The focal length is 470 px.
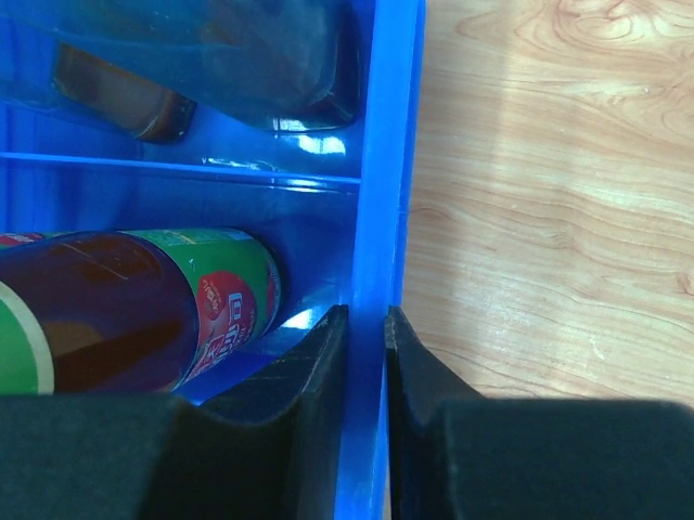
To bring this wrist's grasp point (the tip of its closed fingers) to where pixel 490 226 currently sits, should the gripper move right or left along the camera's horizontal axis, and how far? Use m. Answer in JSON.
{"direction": "right", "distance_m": 0.057}

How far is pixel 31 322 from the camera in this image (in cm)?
10.0

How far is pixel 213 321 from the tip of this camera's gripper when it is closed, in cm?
4.9

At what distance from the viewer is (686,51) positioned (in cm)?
17.7

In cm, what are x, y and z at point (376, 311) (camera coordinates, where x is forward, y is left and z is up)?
(12.4, -0.8, -1.4)

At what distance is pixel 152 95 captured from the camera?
19.7 centimetres

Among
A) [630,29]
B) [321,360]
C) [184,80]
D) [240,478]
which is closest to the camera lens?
[240,478]

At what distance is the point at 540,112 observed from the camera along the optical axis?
0.627 feet

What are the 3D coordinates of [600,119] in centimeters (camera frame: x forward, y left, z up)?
(18.6, -10.6, 5.9)

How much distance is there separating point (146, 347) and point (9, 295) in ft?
0.112

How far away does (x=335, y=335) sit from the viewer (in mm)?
116

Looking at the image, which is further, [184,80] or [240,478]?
[184,80]

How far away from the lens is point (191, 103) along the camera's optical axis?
213 mm

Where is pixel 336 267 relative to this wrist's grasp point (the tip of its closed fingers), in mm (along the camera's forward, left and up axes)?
(61, 11, 16)

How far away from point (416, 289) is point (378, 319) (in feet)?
0.288

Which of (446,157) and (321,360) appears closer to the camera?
(321,360)

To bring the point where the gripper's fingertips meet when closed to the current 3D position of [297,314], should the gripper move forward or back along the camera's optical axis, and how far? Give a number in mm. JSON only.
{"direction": "forward", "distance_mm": 69}

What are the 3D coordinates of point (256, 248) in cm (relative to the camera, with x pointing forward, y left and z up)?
(20.1, 3.8, 0.5)

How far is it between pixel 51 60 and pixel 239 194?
87 mm

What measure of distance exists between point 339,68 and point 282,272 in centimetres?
9.2

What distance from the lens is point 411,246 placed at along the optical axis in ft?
0.682

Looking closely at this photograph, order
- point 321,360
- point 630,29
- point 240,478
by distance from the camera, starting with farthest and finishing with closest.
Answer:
point 630,29 → point 321,360 → point 240,478

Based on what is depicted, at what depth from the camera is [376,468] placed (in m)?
0.129

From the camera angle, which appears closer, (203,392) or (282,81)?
(282,81)

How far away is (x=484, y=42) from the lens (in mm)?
194

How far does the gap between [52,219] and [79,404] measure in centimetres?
23.4

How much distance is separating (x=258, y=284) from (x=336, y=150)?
2.68 inches
